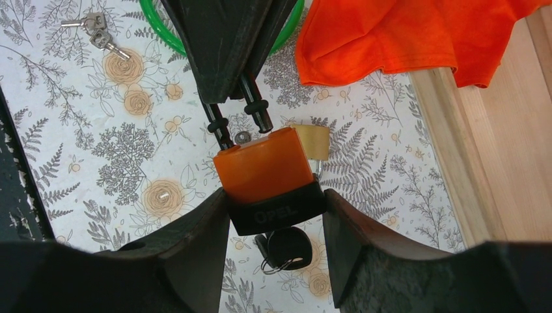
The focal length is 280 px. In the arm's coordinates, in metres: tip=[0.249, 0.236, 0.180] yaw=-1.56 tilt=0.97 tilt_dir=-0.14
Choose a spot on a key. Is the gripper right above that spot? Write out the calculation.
Key: pixel (92, 22)
Spot straight below the gripper: (277, 194)
Gap right in the image ≈ -0.163 m
Gap up in the image ≈ 0.175 m
Image right, in the arm's axes = (cos(yaw), sin(yaw)) = (cos(-1.56), sin(-1.56)) = (0.011, -1.000)
Image up, in the arm's axes = (-sin(yaw), cos(yaw)) = (1.000, 0.011)
Move = gap right · image right + gap up · image up = -0.163 · (0.011, -1.000) + 0.175 · (1.000, 0.011) = (0.173, 0.165) m
New position = tip + move = (0.249, 0.236) + (0.173, 0.165) = (0.422, 0.401) m
Length of the move = √(0.173² + 0.165²) = 0.239 m
Lined up (within 0.02 m)? 0.239 ≥ 0.02, so no
